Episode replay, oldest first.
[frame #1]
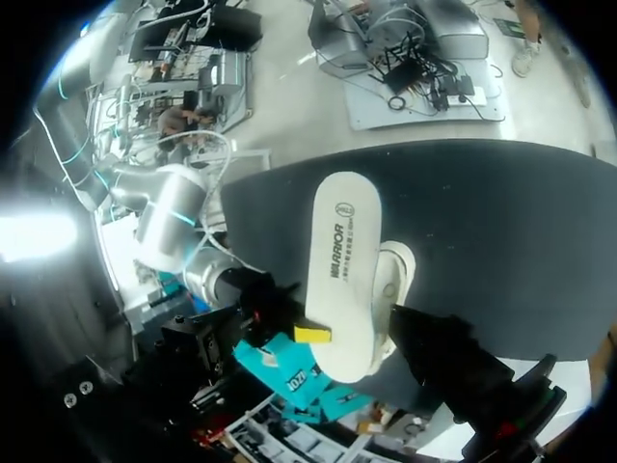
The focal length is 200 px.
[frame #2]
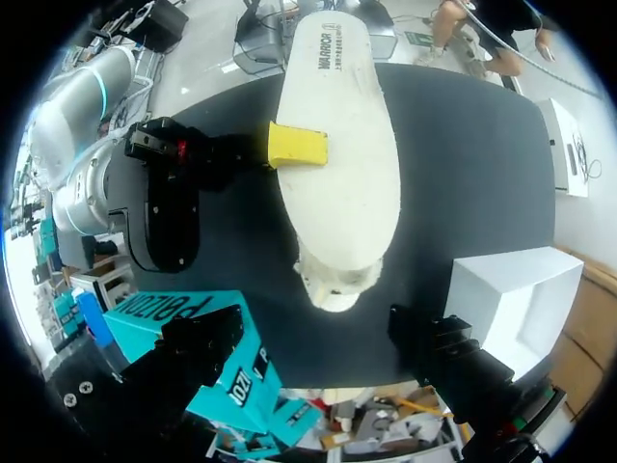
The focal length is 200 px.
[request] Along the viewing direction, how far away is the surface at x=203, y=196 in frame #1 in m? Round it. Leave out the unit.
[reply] 0.30
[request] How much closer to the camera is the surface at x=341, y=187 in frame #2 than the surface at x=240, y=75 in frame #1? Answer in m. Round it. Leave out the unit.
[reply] 1.16
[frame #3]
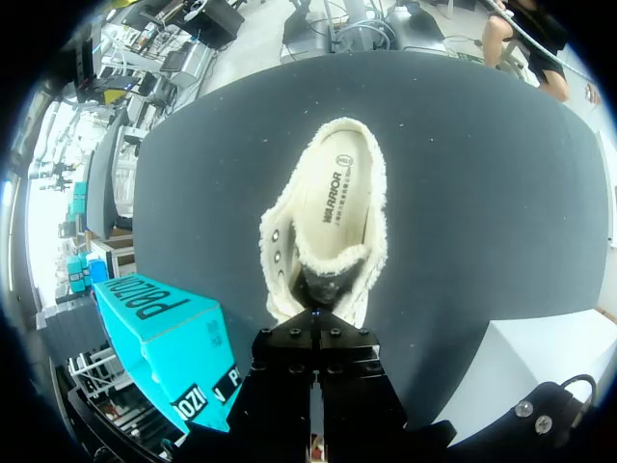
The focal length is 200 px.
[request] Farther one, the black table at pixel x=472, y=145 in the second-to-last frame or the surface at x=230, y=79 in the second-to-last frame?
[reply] surface at x=230, y=79 in the second-to-last frame
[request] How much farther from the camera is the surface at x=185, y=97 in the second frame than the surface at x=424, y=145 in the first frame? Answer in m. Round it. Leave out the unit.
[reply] 0.72
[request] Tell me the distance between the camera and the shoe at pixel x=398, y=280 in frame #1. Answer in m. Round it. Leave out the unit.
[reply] 0.28
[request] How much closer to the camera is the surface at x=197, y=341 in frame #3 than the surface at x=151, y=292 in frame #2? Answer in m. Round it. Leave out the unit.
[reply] 0.16
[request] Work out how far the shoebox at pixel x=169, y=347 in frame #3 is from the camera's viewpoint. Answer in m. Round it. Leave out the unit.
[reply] 0.19
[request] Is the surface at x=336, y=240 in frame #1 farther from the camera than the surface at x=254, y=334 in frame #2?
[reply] no
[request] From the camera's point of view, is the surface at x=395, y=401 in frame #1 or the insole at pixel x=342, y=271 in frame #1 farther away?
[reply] surface at x=395, y=401 in frame #1
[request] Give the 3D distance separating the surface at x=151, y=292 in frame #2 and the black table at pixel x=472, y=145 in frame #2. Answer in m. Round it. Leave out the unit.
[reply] 0.79
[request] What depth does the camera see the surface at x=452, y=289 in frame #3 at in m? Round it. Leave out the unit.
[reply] 0.19
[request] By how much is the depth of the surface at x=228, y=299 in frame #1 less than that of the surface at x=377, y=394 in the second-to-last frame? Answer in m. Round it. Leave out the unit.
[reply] 0.96
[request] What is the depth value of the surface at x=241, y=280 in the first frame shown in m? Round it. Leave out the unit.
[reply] 0.26
